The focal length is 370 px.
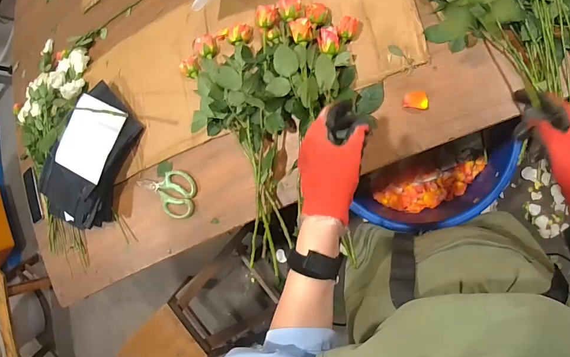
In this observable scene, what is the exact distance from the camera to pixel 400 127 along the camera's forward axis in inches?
23.21

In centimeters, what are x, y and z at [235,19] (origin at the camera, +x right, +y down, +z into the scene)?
(-11.6, -31.0, 67.6)

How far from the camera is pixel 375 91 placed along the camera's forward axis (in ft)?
1.968

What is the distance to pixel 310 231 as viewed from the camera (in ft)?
1.282

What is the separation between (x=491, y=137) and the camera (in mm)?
845

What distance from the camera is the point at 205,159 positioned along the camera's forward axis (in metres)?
0.705

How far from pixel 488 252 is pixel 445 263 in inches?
2.16

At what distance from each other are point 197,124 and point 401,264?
447 mm

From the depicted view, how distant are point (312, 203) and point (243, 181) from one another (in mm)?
284

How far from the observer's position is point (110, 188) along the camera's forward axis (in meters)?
0.764

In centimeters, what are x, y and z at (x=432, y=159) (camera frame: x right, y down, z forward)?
(38.2, -5.2, 89.3)

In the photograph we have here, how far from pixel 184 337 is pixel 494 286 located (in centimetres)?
80.0

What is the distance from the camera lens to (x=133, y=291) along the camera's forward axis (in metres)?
1.860

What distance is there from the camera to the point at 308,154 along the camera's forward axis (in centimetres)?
42.8

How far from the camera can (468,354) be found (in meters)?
0.231

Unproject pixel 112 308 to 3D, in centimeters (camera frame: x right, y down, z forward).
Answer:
(-120.7, 79.7, 212.3)
